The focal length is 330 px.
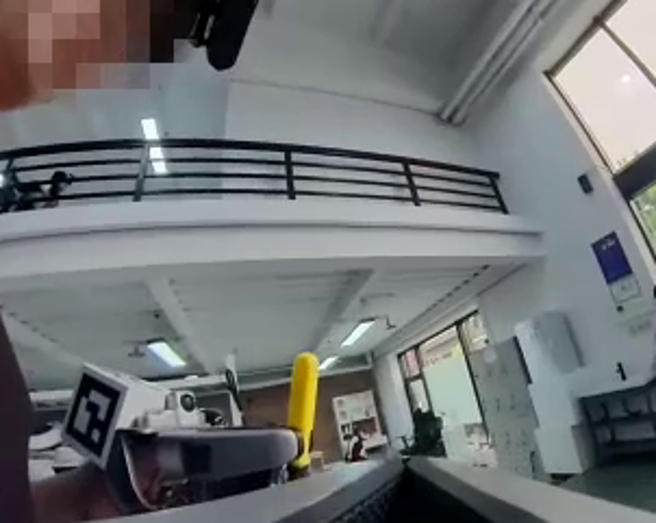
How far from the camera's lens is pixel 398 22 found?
4248 millimetres

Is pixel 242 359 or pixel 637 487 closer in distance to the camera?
pixel 637 487

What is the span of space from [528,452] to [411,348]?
3.14 meters

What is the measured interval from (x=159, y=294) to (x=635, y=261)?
4405 millimetres

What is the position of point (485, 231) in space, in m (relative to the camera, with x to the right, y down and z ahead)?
(1.643, -0.353, 3.200)

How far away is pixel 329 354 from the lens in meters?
5.71

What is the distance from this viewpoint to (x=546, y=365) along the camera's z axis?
2739mm

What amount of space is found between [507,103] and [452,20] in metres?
1.62

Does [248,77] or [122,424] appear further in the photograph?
[248,77]

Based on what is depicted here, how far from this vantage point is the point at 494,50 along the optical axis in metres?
3.40

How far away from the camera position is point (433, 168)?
149.10 inches

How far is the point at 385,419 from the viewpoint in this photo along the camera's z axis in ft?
18.37

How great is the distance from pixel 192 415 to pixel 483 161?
4823 mm

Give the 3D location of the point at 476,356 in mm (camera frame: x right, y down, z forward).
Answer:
(1906, 1239, 3826)

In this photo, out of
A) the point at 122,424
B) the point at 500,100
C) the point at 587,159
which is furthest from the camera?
the point at 500,100

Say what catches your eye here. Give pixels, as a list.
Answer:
- screwdriver (303, 391)

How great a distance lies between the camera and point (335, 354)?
5.77m

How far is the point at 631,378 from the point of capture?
6.777 ft
